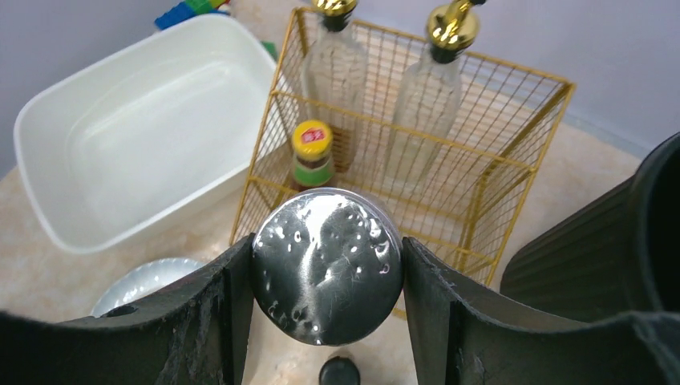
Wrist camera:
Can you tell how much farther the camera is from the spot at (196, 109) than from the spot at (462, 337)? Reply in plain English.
487 mm more distance.

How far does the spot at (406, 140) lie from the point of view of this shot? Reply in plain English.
The depth is 329 mm.

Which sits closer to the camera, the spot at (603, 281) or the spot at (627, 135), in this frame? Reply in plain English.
The spot at (603, 281), it seems.

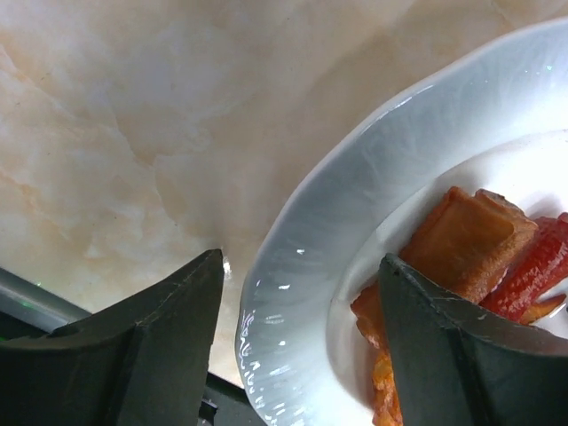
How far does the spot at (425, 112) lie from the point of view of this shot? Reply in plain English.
The depth is 100 mm.

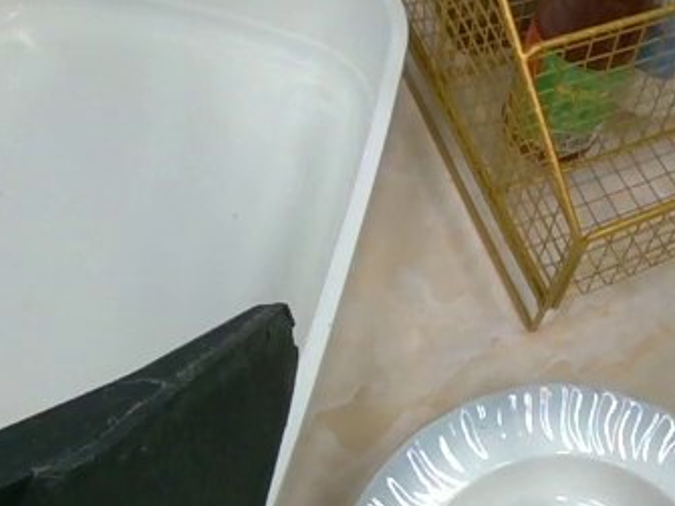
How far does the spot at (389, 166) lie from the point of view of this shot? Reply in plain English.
The depth is 499 mm.

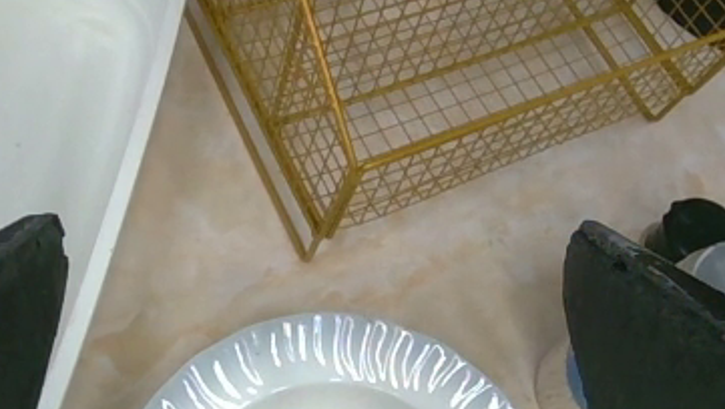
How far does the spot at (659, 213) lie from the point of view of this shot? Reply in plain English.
The depth is 537 mm.

